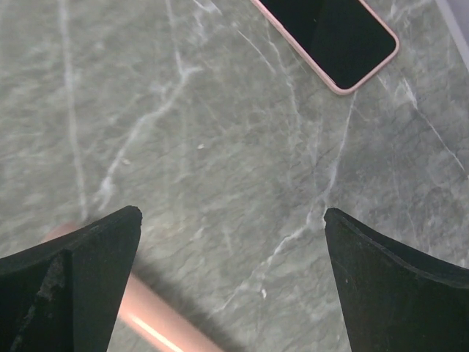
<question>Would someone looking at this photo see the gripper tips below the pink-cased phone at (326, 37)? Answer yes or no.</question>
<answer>yes</answer>
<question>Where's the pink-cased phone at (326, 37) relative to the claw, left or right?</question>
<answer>right</answer>
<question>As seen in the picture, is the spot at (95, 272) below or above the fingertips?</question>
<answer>below</answer>
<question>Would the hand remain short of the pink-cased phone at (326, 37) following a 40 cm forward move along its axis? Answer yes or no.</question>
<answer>no</answer>
